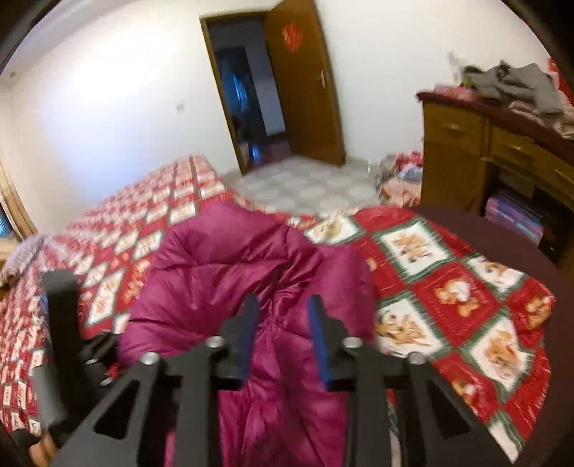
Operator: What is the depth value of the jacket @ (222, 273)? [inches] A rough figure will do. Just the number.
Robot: 7
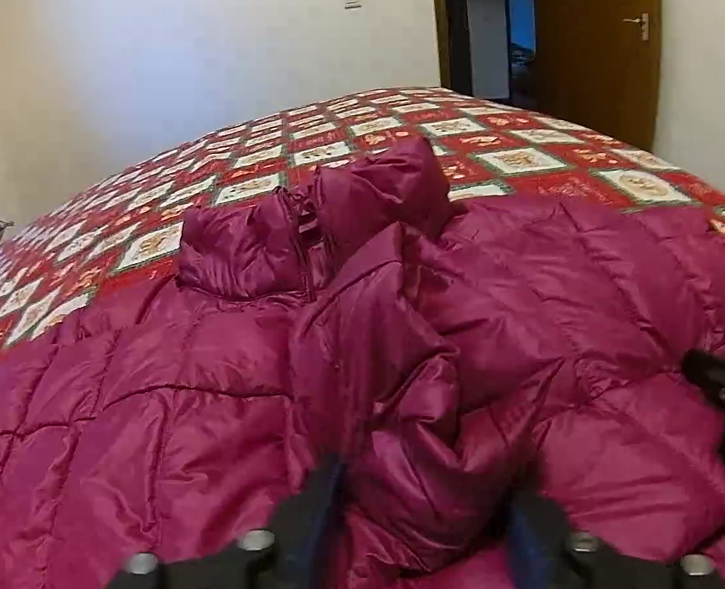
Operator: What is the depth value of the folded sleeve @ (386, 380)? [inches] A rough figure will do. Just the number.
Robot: 4
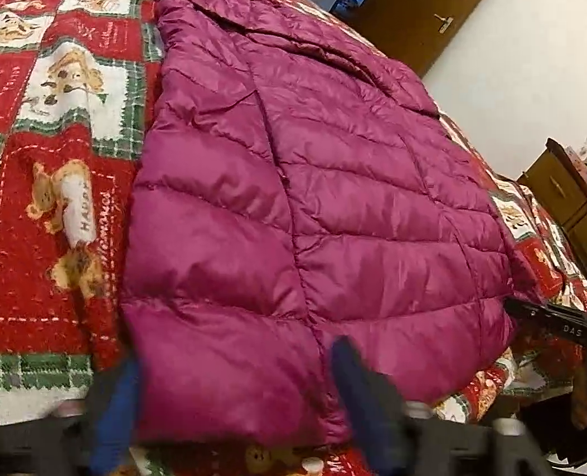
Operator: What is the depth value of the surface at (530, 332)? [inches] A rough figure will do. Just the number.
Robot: 11
